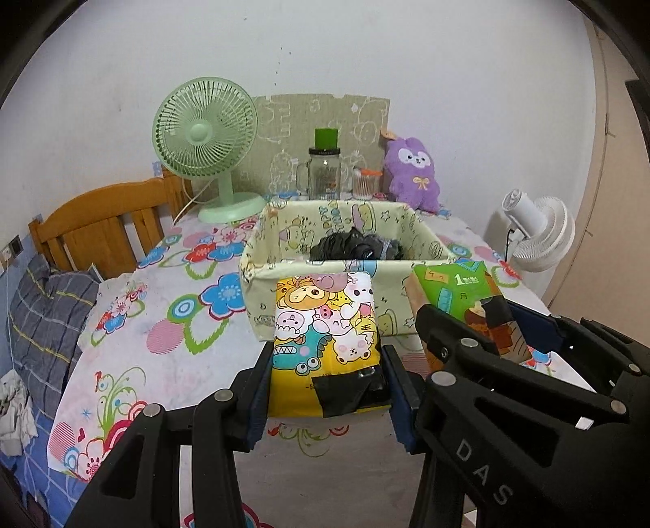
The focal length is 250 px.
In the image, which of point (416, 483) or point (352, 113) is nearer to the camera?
point (416, 483)

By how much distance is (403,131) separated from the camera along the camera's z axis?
0.589 metres

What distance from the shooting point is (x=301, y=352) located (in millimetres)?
104

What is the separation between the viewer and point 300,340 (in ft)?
0.352

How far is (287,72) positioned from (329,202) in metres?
0.469

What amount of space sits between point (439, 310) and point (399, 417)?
0.056 m

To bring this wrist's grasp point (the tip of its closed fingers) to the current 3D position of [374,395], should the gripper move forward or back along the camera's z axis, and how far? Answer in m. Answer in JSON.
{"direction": "back", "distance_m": 0.039}

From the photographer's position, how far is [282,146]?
595 mm

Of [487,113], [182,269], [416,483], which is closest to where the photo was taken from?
[416,483]

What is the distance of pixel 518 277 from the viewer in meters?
0.364

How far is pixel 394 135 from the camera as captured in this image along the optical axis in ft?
1.910

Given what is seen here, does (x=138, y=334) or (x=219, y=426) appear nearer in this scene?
(x=219, y=426)

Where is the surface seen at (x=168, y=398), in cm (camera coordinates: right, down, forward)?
(-15.9, 11.4, 19.3)

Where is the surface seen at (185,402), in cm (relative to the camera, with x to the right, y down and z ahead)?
(-13.8, 11.4, 19.3)

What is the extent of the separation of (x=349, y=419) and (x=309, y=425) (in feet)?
0.114

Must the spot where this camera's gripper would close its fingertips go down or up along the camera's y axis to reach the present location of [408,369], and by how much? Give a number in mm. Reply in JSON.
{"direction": "down", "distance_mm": 51}

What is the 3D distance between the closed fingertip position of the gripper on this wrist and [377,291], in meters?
0.104

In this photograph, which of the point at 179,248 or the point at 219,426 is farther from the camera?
the point at 179,248

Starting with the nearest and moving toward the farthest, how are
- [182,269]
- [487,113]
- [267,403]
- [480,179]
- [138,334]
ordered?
[267,403], [138,334], [182,269], [487,113], [480,179]

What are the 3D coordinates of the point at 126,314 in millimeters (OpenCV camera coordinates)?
(-296, 46, 279)

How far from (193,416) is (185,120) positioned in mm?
486

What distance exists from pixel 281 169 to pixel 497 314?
0.655 m

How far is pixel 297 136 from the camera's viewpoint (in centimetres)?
58.2

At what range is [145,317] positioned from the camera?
0.912 ft

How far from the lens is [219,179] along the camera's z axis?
50.8 centimetres

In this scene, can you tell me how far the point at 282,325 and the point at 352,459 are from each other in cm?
13.7

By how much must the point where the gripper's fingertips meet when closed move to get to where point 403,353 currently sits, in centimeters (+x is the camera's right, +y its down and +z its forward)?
(8.0, 3.9, 11.8)
